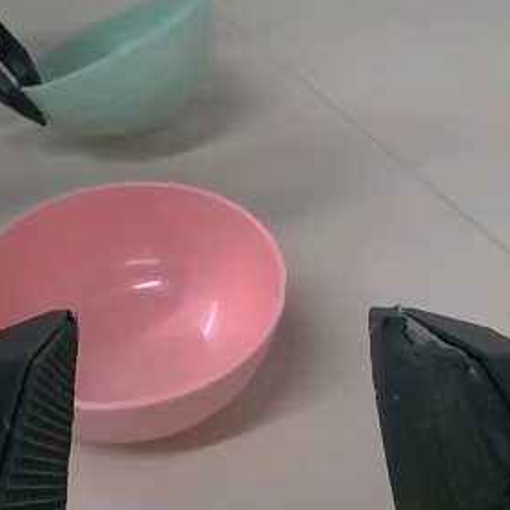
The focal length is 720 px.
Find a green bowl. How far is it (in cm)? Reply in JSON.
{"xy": [129, 71], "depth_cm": 41.9}
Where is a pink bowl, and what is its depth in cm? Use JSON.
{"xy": [171, 276], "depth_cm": 35.7}
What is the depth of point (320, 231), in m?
0.389
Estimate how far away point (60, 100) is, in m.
0.427
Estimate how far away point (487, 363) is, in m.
0.073
